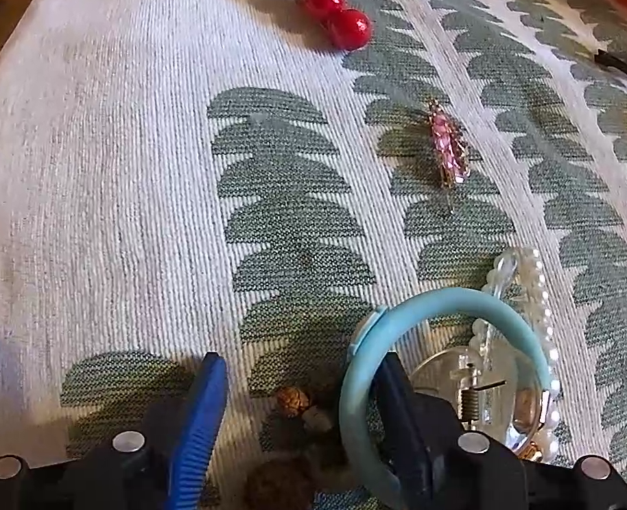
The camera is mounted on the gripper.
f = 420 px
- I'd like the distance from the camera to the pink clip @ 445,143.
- Around 15.1 cm.
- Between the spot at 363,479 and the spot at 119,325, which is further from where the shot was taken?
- The spot at 119,325.
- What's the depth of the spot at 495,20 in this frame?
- Around 19.9 cm.
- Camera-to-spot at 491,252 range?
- Around 14.7 cm.
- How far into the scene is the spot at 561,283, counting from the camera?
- Around 14.3 cm.
